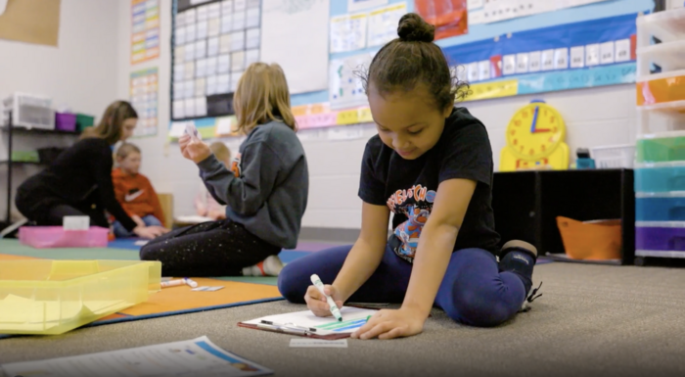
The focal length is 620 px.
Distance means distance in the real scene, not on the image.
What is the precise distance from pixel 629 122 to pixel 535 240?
64 cm

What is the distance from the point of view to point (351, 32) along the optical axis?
359cm

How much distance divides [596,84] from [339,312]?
2125 millimetres

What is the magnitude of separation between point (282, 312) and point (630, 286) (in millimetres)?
1057

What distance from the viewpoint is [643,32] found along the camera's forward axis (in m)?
2.46

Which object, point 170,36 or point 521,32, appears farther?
point 170,36

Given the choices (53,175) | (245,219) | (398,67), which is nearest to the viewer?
(398,67)

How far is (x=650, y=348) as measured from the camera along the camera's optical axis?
0.96 m

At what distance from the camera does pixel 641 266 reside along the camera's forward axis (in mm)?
2381

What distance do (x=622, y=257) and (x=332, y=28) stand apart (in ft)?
6.84

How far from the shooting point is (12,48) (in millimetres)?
4562

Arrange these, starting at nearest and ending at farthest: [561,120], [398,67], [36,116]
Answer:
1. [398,67]
2. [561,120]
3. [36,116]

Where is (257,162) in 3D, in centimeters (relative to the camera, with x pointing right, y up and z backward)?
(-25, 8, -182)

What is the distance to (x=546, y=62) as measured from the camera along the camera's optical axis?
2887 mm

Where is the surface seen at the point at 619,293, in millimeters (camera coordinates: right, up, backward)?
(716, -270, -1612)

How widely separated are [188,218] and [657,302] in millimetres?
2843

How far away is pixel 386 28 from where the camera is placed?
343 centimetres

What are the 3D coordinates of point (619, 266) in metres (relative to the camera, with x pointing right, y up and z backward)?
(1.07, -0.30, -2.41)

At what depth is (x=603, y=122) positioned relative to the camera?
9.01 ft

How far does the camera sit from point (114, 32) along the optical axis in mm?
5156

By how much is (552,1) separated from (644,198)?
1.03 meters

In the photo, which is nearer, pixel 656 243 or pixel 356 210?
pixel 656 243
